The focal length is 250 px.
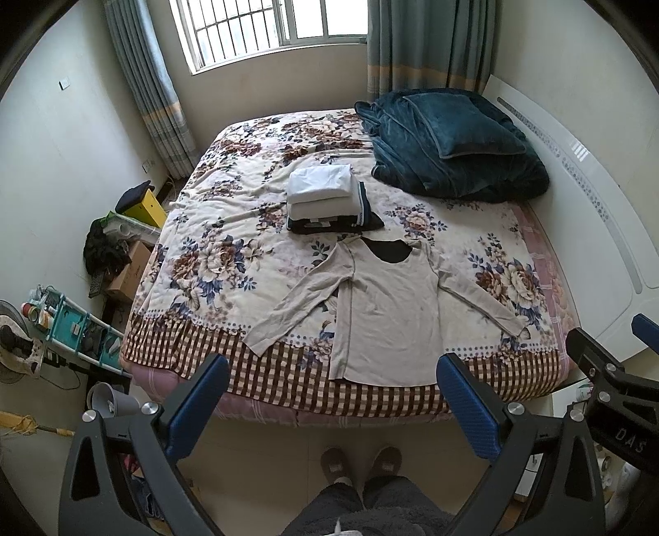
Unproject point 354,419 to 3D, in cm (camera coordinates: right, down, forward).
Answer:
(5.5, 37.7, 58.6)

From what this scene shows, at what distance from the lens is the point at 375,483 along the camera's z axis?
25.41 inches

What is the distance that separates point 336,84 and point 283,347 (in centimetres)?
177.9

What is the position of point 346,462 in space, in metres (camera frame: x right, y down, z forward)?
(0.053, 0.747, 0.805)

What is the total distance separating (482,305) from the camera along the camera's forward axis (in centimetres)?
68.2

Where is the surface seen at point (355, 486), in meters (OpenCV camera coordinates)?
(0.090, 0.855, 0.754)

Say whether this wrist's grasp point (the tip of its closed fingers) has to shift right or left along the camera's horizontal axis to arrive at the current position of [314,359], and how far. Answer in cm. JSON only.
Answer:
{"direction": "left", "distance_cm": 5.1}

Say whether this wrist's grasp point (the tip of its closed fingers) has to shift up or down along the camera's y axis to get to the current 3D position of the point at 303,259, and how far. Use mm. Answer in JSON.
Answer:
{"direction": "up", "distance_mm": 89}

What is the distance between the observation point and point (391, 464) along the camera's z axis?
76.7cm

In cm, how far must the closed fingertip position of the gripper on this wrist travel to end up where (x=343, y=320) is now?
56.7

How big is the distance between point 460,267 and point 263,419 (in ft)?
2.520

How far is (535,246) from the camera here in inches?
31.64

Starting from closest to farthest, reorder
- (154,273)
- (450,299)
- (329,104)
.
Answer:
(450,299) < (154,273) < (329,104)

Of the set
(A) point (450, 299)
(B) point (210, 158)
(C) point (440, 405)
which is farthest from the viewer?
(B) point (210, 158)

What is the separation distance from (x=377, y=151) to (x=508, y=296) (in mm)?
842

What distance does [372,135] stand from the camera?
3.785 feet

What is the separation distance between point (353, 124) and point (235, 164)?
2.320 ft

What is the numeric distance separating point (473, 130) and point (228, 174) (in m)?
1.145

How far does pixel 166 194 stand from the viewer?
1822 millimetres

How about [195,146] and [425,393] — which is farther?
[195,146]

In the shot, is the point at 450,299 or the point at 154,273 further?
the point at 154,273

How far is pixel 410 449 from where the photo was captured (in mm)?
836

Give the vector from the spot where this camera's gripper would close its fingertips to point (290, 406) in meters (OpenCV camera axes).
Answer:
(-0.110, 0.301, 0.451)

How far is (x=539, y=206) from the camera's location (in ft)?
2.872

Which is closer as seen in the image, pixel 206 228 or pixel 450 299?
pixel 450 299

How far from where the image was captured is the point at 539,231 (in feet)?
2.762

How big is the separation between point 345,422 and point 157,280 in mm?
834
